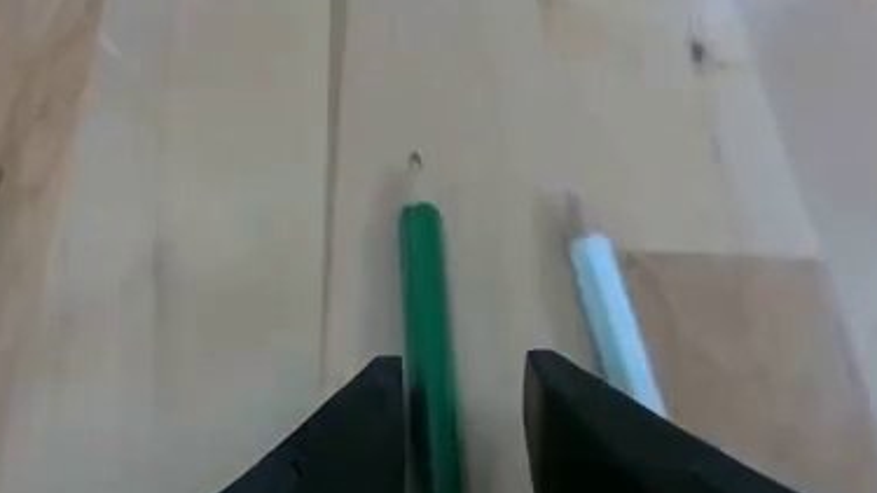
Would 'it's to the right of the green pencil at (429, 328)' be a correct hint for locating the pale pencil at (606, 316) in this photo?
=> yes
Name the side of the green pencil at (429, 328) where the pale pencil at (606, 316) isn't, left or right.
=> left
